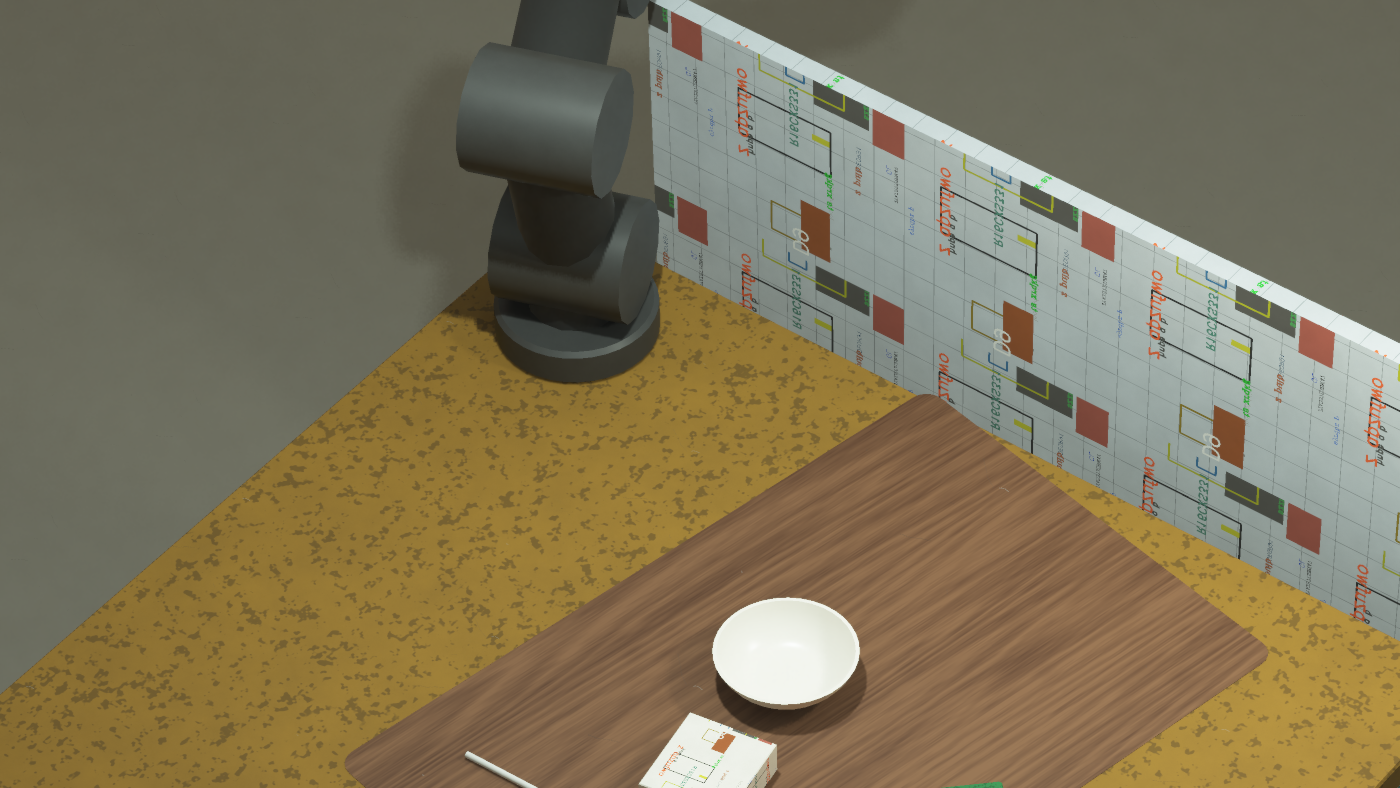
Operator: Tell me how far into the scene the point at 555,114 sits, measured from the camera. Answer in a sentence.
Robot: The depth is 4.69 m.
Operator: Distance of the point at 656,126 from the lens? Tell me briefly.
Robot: Estimated at 5.17 m.
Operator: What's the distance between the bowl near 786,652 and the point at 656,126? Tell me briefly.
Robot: Roughly 0.66 m.
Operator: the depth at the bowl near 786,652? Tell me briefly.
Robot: Close to 4.69 m.
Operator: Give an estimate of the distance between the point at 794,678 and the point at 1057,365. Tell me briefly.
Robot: Around 0.48 m, point to point.
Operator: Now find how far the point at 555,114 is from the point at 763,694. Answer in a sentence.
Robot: I get 0.49 m.
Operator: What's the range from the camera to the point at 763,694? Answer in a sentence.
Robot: Its depth is about 4.66 m.
